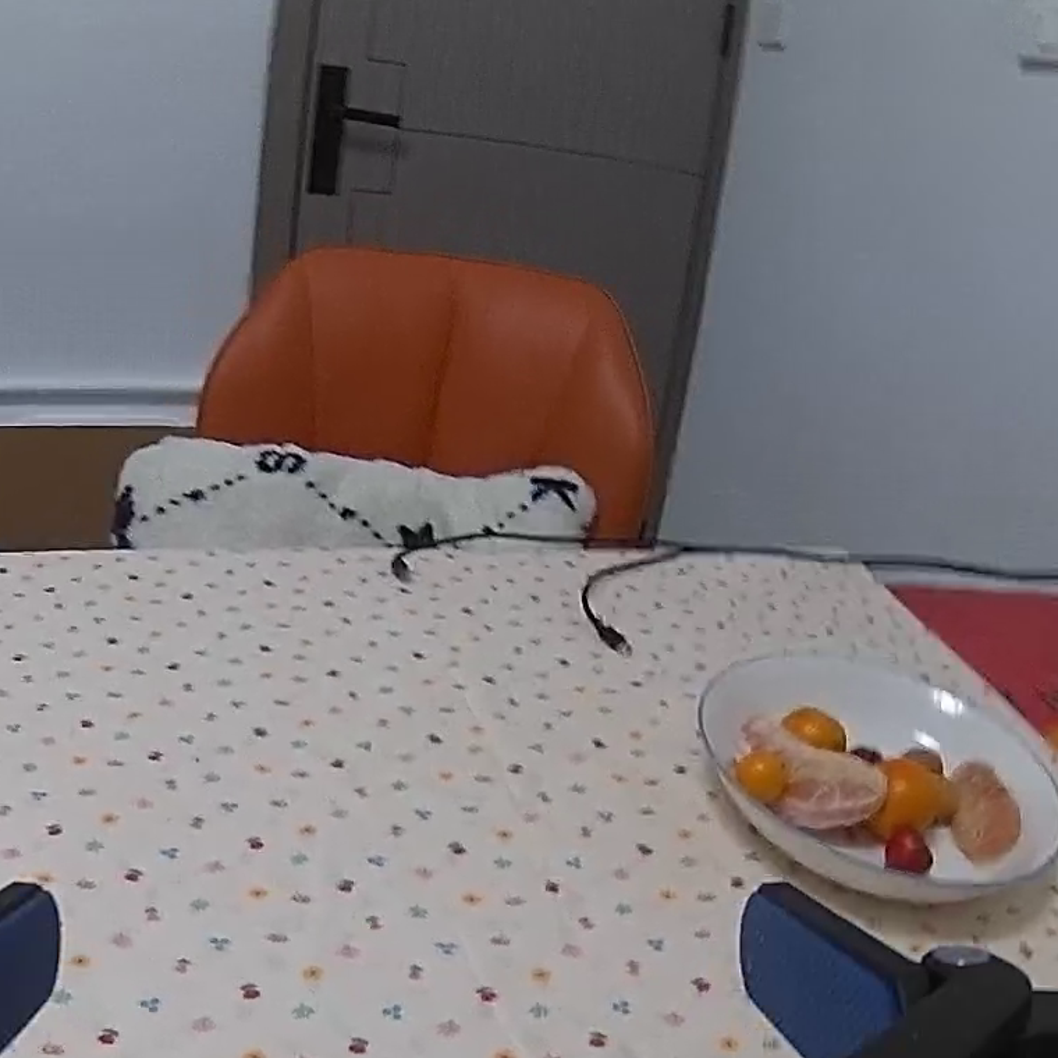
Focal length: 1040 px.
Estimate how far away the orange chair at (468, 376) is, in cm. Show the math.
Physical span: about 45.2 cm
Opposite edges: (239, 319), (656, 424)
Span in pixels = sqrt((656 - 239)^2 + (424 - 319)^2) = 430 px
Distance = focal length * physical span / span in pixels = 1040 * 45.2 / 430 = 109.3 cm
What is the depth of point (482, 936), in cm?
40.7
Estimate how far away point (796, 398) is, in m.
1.66
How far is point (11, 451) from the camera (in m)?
1.72
